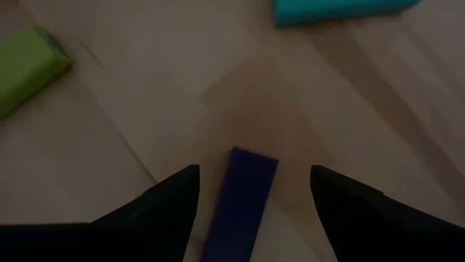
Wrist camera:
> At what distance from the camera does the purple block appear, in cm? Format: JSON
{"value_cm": 12.3}
